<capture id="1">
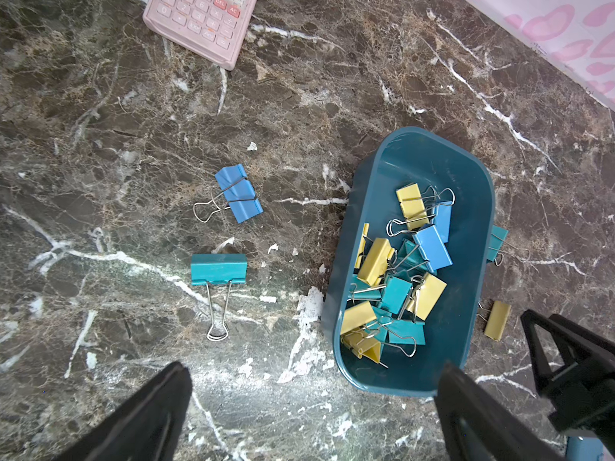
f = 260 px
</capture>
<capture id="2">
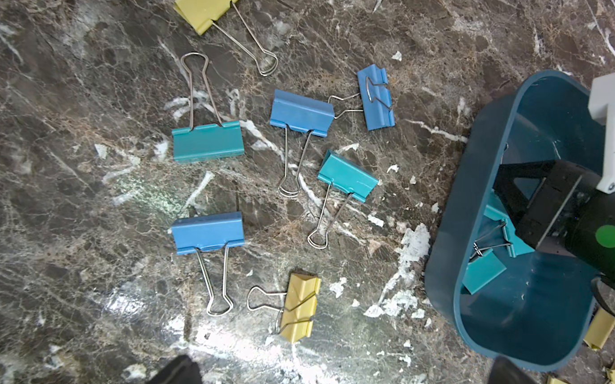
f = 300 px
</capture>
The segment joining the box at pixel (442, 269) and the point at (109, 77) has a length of 304 mm.
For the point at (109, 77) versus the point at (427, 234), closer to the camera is the point at (109, 77).
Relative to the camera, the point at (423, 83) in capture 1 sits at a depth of 338 mm.
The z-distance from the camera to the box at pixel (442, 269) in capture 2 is 257 mm.
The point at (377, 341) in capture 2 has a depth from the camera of 287 mm.
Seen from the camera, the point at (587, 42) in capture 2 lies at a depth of 335 mm.
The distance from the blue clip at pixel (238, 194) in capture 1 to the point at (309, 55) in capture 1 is 170 mm.
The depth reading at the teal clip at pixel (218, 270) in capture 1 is 247 mm.
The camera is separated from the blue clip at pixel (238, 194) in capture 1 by 248 mm.
